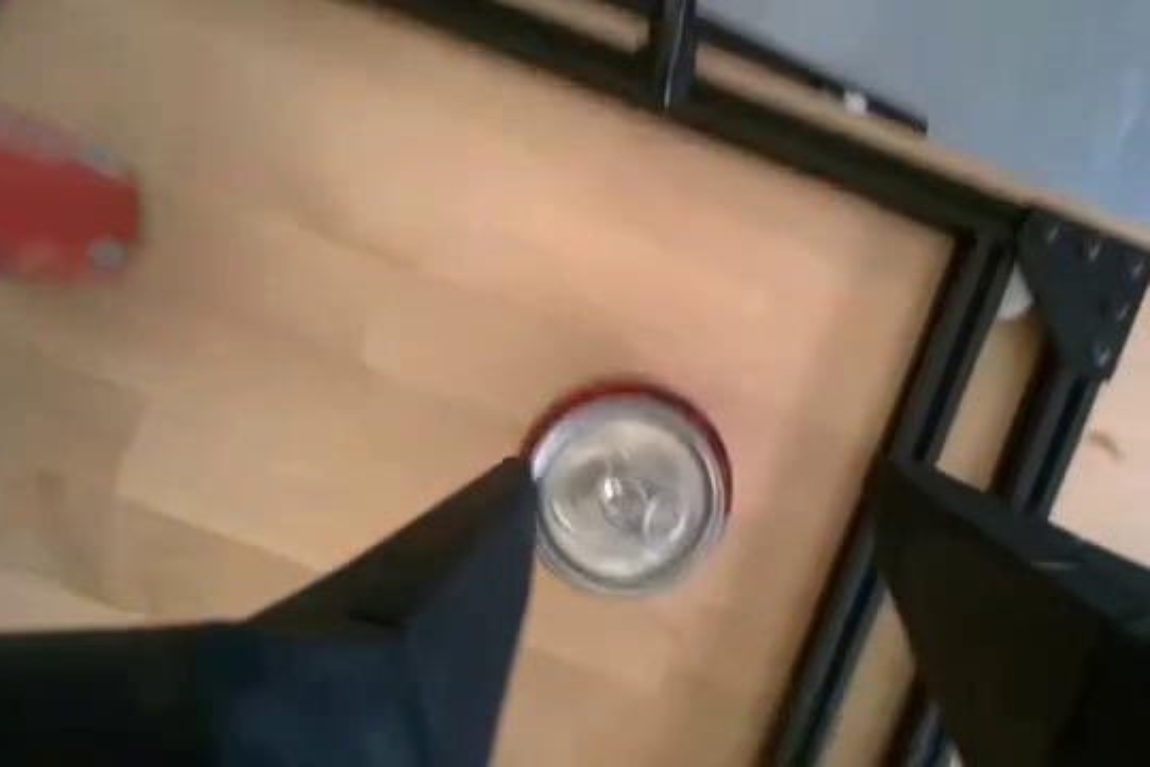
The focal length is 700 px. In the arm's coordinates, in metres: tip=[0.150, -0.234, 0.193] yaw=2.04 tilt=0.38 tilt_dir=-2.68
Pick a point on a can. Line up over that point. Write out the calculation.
Can: at (627, 484)
Where the gripper would land: (673, 453)
Offset right in the image ≈ -0.013 m
Offset up in the image ≈ -0.009 m
Image right, in the arm's axes = (cos(yaw), sin(yaw)) = (cos(2.04), sin(2.04)) = (-0.452, 0.892)
Image up, in the arm's axes = (-sin(yaw), cos(yaw)) = (-0.892, -0.452)
Move = offset right × image right + offset up × image up = -0.013 × (-0.452, 0.892) + (-0.009) × (-0.892, -0.452) = (0.014, -0.008) m
Target = tip + move = (0.150, -0.234) + (0.014, -0.008) = (0.164, -0.242) m
Length of the move = √(0.014² + (-0.008)²) = 0.016 m
Lined up before the move (within 0.02 m)? 0.016 < 0.02, so yes
